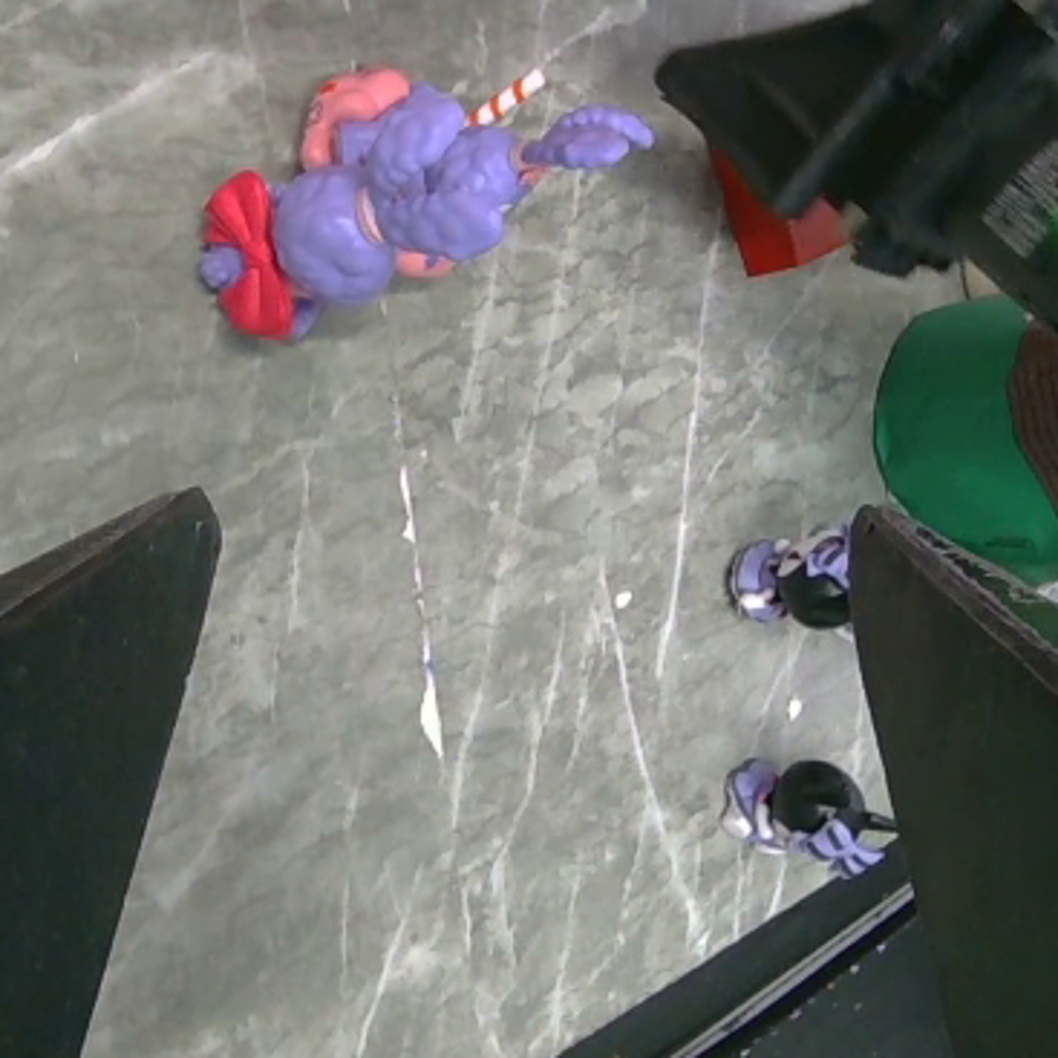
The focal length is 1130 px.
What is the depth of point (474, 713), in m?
0.347
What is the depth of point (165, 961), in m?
0.275
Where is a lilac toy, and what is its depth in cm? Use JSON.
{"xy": [422, 185], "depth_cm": 27.1}
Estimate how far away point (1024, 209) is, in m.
0.320
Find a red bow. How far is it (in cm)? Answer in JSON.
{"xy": [263, 309], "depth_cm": 29.3}
